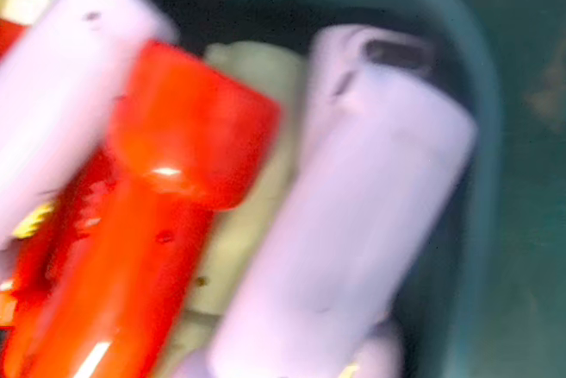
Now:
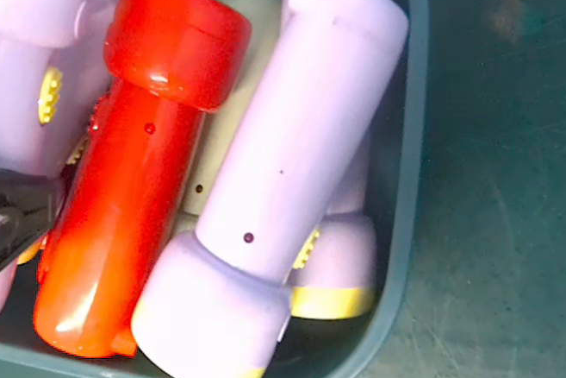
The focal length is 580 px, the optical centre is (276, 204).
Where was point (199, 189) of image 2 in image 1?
[201, 285]
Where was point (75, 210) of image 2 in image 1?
[60, 319]
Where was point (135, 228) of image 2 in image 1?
[136, 347]
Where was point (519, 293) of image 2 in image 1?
out of view
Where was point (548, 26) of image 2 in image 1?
out of view
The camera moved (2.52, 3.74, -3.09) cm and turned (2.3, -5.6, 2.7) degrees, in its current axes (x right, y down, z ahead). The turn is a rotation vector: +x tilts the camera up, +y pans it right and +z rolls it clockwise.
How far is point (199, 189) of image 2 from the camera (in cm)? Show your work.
In image 1: (201, 285)
Lens distortion: small, but non-square pixels can throw off triangulation
Estimated depth ≈ 21.3 cm
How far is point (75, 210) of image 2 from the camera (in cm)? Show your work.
In image 1: (60, 319)
Lens distortion: small, but non-square pixels can throw off triangulation
Estimated depth ≈ 19.6 cm
